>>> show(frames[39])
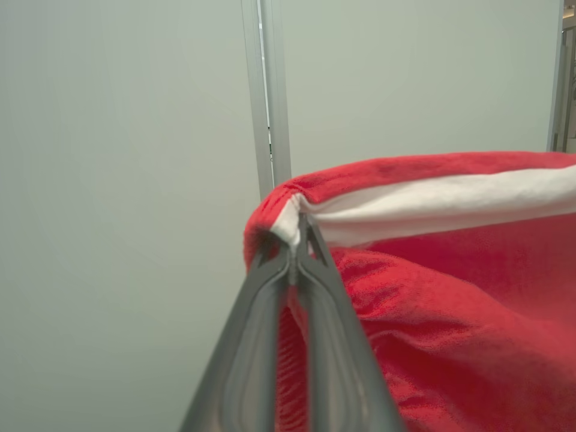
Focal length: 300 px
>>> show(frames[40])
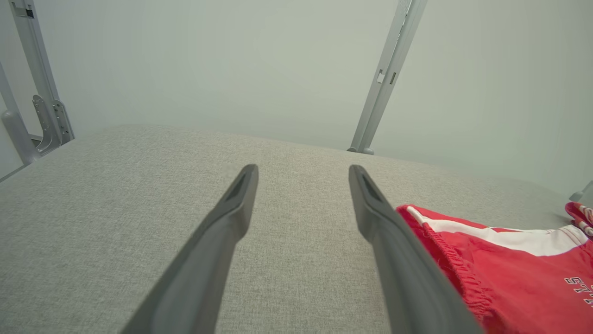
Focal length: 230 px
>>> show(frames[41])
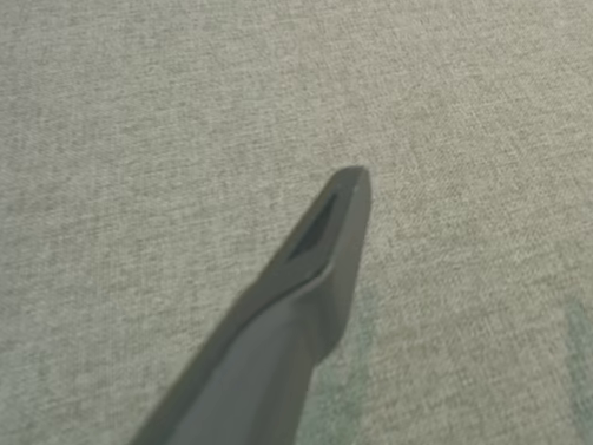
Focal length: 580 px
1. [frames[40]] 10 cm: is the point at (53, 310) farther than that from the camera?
yes
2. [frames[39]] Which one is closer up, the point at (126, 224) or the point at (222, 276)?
point at (126, 224)
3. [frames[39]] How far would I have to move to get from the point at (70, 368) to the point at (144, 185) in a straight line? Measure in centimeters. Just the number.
33.0
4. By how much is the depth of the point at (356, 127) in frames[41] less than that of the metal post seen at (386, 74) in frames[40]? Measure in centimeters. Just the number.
41.1
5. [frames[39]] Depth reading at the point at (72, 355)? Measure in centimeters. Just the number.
45.9
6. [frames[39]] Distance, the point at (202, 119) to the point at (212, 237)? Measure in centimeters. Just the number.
18.8
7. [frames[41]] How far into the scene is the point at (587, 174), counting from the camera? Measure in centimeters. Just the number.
13.5
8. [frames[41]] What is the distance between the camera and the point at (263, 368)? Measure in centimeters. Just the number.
7.8
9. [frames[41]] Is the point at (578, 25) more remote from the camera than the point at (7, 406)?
yes
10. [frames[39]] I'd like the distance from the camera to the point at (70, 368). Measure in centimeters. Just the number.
46.2
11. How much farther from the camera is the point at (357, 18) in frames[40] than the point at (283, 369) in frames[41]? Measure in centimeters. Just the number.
43.2
